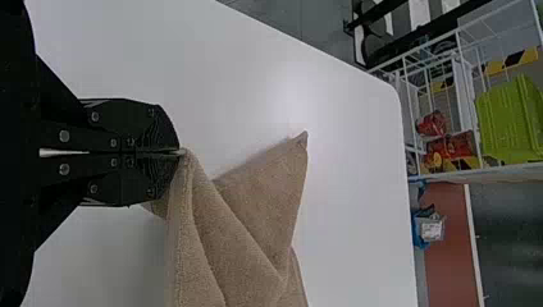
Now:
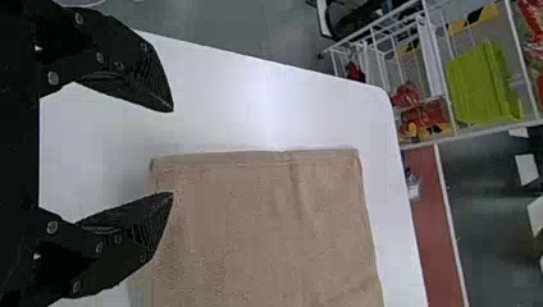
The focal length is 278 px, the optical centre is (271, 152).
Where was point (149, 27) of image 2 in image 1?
hidden
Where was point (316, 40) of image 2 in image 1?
hidden
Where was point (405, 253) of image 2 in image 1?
[398, 241]
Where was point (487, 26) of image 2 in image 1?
[526, 68]
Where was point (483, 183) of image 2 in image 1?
[520, 241]
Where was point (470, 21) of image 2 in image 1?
[507, 63]
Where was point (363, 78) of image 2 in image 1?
hidden
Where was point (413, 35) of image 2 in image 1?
[448, 72]
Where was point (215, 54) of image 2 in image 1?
[239, 15]
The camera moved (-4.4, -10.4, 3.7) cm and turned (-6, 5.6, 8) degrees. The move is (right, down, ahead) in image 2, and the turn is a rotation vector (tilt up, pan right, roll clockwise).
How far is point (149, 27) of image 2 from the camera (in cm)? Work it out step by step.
In image 1: hidden, so can't triangulate
Depth ≈ 114.1 cm
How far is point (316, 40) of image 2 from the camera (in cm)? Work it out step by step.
In image 1: hidden, so can't triangulate
Depth ≈ 183.9 cm
